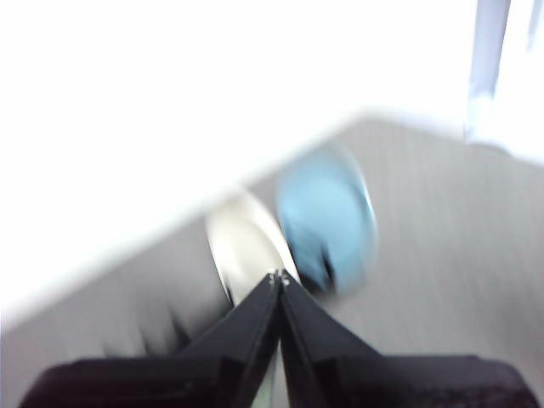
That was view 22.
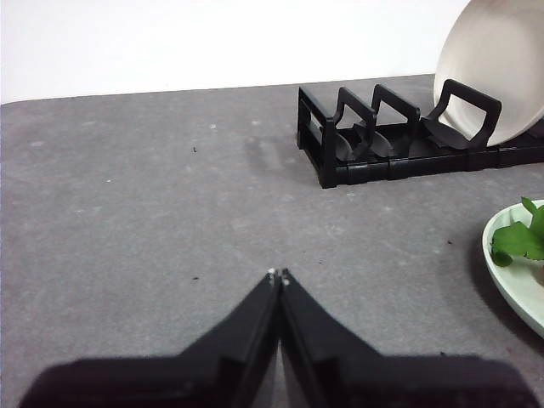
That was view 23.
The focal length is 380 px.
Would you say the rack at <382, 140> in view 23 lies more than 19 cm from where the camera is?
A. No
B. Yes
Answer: B
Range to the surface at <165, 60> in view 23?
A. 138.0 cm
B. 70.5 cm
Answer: B
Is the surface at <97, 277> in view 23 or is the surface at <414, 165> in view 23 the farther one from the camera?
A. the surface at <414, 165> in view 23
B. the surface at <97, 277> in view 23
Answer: A
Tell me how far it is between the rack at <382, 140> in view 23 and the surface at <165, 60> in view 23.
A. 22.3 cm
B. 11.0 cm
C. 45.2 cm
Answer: C
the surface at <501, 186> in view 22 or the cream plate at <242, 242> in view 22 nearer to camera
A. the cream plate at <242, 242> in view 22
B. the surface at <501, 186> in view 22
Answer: A
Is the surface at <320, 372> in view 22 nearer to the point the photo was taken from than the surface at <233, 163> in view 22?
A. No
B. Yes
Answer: B
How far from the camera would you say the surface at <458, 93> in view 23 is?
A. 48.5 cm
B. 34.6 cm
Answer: A
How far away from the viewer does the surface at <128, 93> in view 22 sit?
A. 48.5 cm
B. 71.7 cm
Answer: B
